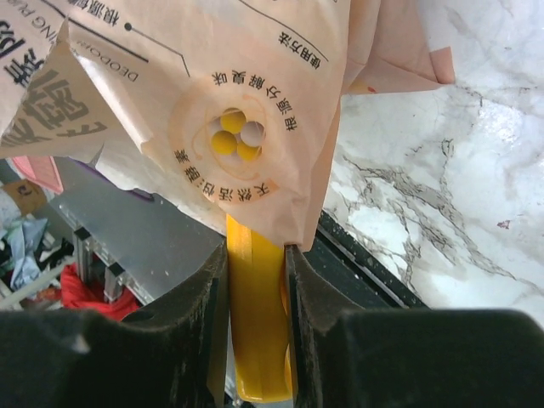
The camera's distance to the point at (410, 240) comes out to 287 mm.
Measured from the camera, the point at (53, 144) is 141 mm away.
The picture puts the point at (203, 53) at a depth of 120 mm.
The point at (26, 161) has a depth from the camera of 699 mm.
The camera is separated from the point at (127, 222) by 608 mm.
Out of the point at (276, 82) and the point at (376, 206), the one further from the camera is the point at (376, 206).
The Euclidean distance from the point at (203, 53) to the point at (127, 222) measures 551 mm.
